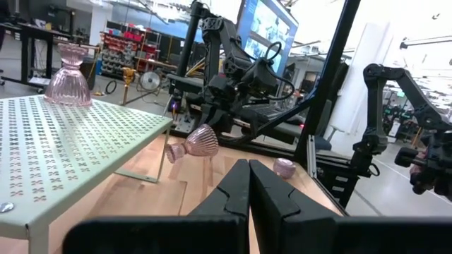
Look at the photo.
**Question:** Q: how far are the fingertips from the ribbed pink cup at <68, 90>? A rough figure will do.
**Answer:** 0.33 meters.

